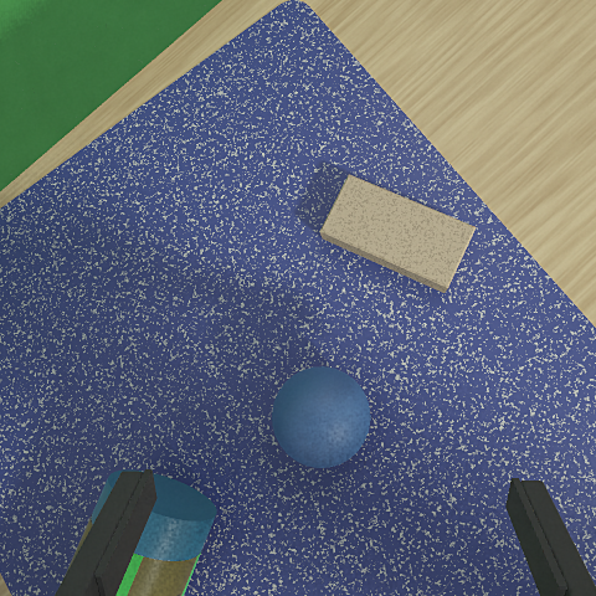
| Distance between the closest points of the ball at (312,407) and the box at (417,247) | 52 millimeters |
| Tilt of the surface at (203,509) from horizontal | 90° |
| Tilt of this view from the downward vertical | 14° |
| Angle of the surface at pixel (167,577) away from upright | 37° |
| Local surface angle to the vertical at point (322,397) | 67° |
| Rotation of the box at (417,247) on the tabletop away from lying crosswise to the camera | 27° |
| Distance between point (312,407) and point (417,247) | 84 millimeters |
